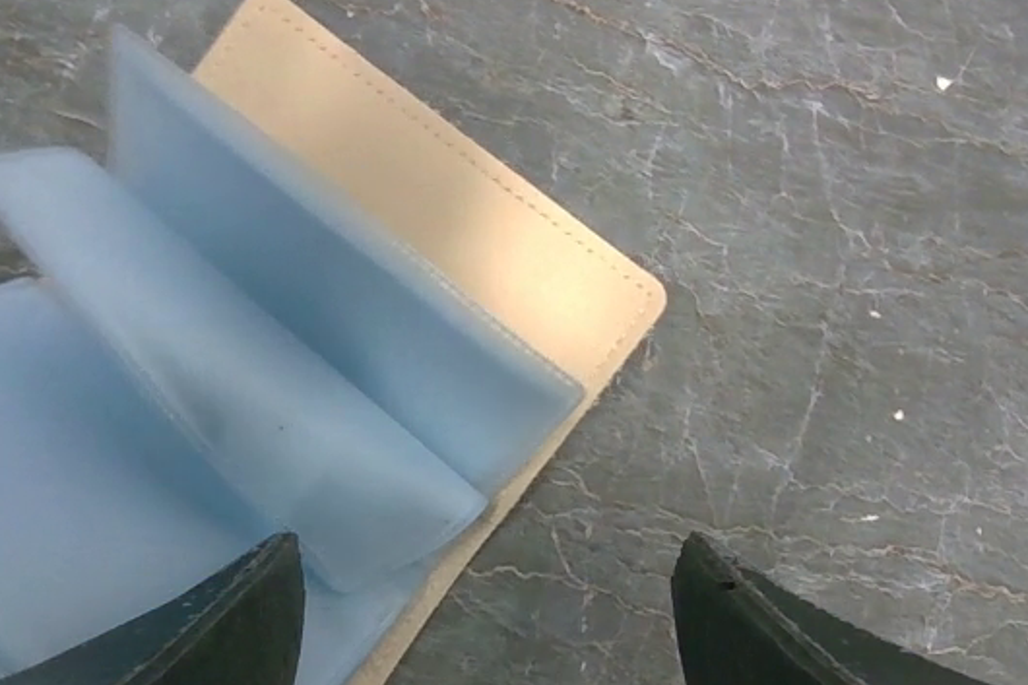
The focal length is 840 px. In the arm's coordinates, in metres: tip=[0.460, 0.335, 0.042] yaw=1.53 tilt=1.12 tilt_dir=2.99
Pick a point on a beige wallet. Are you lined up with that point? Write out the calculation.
Beige wallet: pixel (565, 292)
Spot straight below the gripper: (460, 564)
Gap right in the picture ≈ 0.019 m
Gap up in the picture ≈ 0.056 m
Picture right, in the arm's axes = (cos(yaw), sin(yaw)) = (cos(1.53), sin(1.53)) = (0.041, 0.999)
Picture up, in the arm's axes = (-sin(yaw), cos(yaw)) = (-0.999, 0.041)
Move = gap right * picture right + gap up * picture up = 0.019 * (0.041, 0.999) + 0.056 * (-0.999, 0.041) = (-0.055, 0.021) m
New position = tip + move = (0.460, 0.335) + (-0.055, 0.021) = (0.405, 0.356) m
Distance to move = sqrt((-0.055)^2 + 0.021^2) = 0.059 m
Lined up (within 0.02 m)? 0.059 >= 0.02, so no
